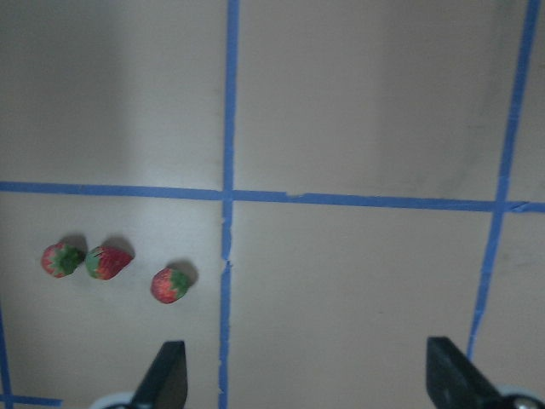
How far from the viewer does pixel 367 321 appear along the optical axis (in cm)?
38.2

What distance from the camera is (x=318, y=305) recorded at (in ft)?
1.248

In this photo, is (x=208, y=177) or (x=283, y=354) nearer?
(x=208, y=177)

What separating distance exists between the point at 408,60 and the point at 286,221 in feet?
0.559

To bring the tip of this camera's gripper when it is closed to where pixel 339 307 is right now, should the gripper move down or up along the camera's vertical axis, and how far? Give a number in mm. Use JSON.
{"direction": "down", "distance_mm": 39}

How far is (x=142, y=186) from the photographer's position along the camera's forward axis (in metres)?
0.363

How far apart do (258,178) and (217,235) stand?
0.219 ft

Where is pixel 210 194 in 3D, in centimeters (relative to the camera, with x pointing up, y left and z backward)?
(1.0, 5.7, -36.1)

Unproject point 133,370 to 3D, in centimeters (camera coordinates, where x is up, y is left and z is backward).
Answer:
(-17.0, 14.5, -40.8)

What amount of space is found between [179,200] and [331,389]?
243 mm

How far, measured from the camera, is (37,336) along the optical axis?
0.406 metres

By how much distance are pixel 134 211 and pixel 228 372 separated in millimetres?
188

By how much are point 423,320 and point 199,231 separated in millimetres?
229

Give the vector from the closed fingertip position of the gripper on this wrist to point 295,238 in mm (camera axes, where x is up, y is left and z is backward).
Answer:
(28, -7, -206)

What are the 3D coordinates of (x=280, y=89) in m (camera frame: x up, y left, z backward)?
(0.099, -0.006, -0.337)

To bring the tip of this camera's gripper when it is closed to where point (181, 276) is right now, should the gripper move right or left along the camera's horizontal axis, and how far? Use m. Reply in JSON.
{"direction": "left", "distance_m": 0.097}

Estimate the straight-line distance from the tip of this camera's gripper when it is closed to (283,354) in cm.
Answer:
25.1

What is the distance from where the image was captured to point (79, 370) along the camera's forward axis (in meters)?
0.412

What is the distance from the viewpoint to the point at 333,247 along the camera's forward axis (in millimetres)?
366

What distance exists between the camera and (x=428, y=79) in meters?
0.328

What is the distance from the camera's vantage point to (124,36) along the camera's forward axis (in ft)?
1.096

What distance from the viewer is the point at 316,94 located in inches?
13.23

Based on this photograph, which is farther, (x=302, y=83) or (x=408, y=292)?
(x=408, y=292)

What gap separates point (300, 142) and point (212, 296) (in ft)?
0.558
